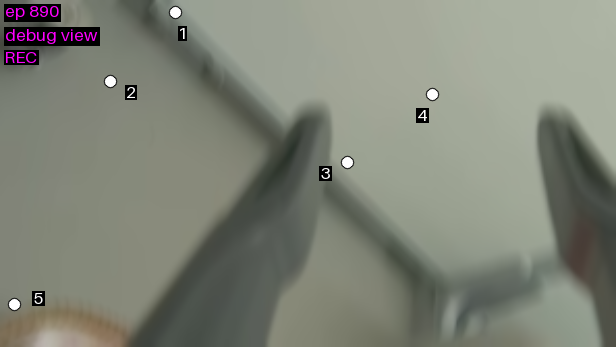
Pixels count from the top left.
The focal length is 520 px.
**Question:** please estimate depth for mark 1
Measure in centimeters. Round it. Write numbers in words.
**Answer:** sixty-eight centimetres

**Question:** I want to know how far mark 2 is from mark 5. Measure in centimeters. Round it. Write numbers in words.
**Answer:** twenty-seven centimetres

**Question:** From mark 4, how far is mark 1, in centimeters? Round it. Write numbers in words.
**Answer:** thirty-five centimetres

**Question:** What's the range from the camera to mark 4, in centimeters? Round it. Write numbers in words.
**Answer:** sixty-eight centimetres

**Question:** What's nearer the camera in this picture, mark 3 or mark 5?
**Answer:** mark 5

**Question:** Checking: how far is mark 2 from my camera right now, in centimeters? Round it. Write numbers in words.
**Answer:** sixty-eight centimetres

